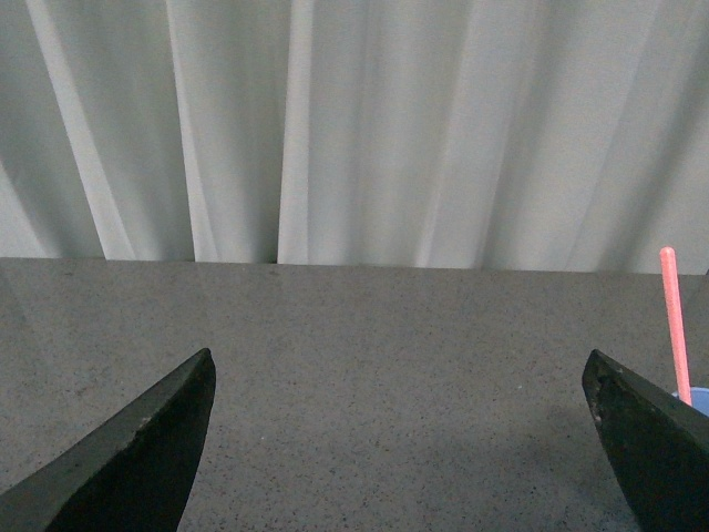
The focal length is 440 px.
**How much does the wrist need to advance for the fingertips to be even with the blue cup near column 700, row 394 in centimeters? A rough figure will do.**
16

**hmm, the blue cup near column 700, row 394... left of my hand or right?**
right

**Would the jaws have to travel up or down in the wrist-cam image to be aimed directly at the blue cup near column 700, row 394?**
down

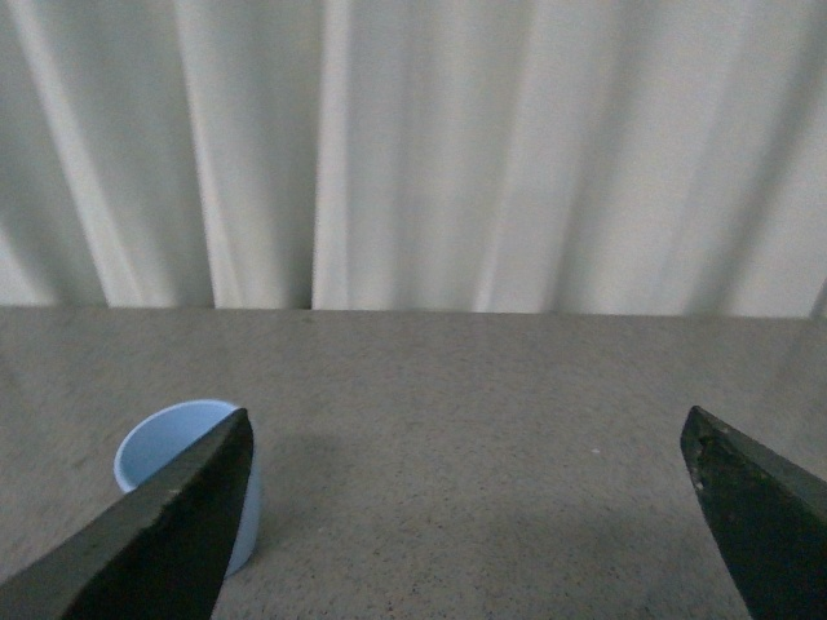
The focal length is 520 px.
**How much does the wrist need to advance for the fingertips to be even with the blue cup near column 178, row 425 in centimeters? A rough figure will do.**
19

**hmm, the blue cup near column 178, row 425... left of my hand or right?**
left

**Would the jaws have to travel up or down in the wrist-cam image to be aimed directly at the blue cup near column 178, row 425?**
down

